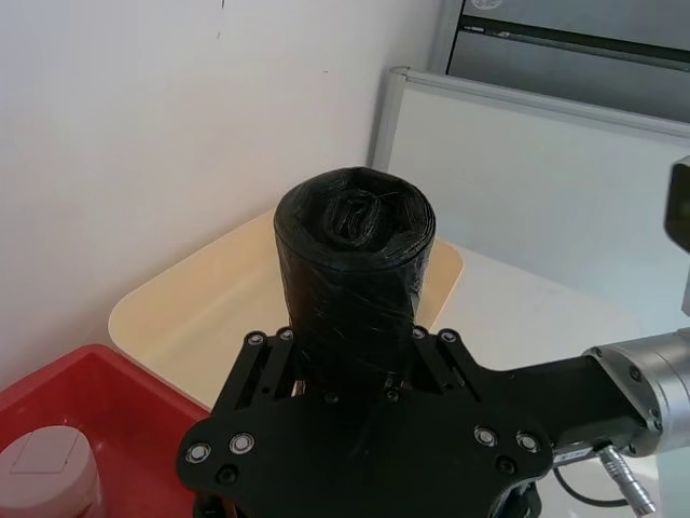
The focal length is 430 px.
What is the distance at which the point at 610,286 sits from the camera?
0.79m

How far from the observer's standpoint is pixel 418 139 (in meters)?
0.82

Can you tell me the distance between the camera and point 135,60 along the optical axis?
0.33 metres

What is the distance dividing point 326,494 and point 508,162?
781mm

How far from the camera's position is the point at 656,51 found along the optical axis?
0.83m

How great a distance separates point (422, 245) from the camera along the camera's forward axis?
0.377ft

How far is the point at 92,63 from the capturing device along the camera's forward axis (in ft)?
1.00

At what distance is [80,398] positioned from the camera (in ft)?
1.10

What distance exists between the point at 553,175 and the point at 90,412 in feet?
2.51

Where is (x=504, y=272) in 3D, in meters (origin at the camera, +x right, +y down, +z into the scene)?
(0.293, 0.022, 0.776)

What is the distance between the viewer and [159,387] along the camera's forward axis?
0.32m

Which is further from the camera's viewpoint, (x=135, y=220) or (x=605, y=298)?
(x=605, y=298)

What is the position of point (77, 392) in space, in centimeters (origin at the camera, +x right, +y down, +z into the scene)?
(-21.1, 10.4, 33.1)

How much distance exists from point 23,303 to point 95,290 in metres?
0.06

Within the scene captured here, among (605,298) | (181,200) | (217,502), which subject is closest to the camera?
(217,502)

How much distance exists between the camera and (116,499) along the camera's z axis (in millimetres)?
314

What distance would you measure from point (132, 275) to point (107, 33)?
0.21 meters

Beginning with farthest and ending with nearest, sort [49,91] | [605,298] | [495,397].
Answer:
[605,298] > [49,91] > [495,397]

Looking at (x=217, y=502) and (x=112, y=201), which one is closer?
(x=217, y=502)

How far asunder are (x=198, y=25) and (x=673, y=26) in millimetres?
910

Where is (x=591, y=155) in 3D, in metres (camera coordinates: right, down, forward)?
(0.425, -0.180, 0.722)

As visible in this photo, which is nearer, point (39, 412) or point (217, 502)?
point (217, 502)

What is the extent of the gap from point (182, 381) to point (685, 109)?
103.9 centimetres
